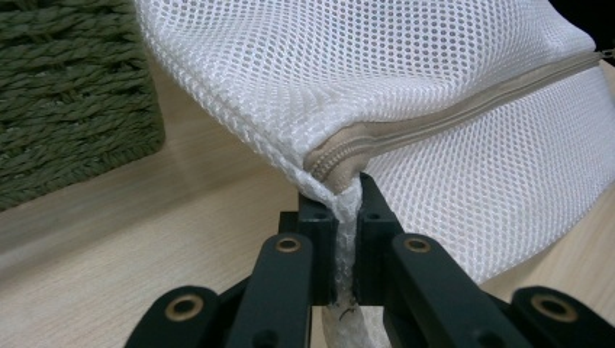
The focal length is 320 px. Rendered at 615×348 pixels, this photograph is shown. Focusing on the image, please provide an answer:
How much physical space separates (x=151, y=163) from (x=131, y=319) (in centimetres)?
7.8

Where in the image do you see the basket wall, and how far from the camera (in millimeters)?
(73, 87), 117 millimeters

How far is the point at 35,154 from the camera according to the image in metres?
0.124

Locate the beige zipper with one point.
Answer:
(463,109)

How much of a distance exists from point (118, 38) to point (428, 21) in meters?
0.135

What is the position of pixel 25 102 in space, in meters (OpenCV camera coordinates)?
(-0.098, -0.025, 0.109)

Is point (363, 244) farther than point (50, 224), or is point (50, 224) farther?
point (50, 224)

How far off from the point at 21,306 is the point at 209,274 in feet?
0.225

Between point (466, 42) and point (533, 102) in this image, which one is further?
point (533, 102)

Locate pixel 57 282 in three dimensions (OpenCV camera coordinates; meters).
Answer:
(-0.101, 0.043, 0.126)

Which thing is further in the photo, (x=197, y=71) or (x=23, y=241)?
(x=23, y=241)

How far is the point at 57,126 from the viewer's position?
124mm

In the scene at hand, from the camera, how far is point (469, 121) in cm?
17.7

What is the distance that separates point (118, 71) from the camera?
0.412 ft

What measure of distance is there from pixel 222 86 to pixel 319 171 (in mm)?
43

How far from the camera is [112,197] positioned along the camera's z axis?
0.496 feet

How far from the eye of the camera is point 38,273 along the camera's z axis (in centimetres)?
12.6

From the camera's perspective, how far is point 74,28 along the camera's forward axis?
0.104 m

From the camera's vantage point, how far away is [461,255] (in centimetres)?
13.7
